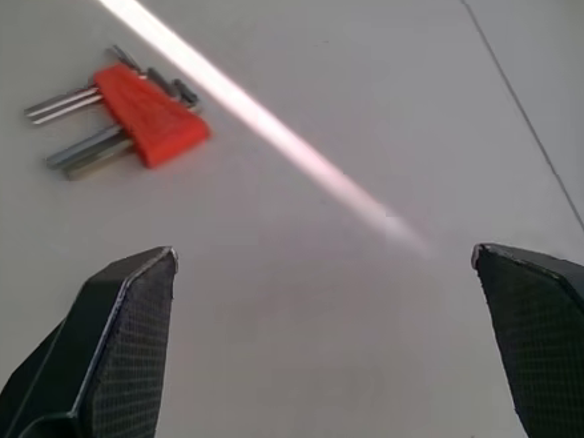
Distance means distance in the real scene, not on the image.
Operator: Between pixel (305, 152) and pixel (208, 29), what's the distance? Reply in plain English.
Robot: roughly 7.5 cm
Operator: I'm wondering how far pixel (116, 374) is from pixel (51, 88). Reply in plain English.
Robot: It's about 15.4 cm.
Operator: Out of pixel (83, 173) and pixel (201, 17), which one is the farther away? Reply in plain English.
Robot: Farther: pixel (201, 17)
Operator: Is it the case that pixel (87, 341) lies farther from the camera than pixel (305, 152)?
Robot: No.
Operator: What is the depth value of pixel (208, 29)? Reply in plain English.
Robot: The camera is 23.8 cm from pixel (208, 29).
Operator: Is pixel (116, 374) or pixel (51, 88) the nearer one? Reply in plain English.
Robot: Pixel (116, 374) is the nearer one.
Operator: What's the distance between pixel (83, 173) and pixel (201, 17)? Reply in plain English.
Robot: Around 10.7 cm.
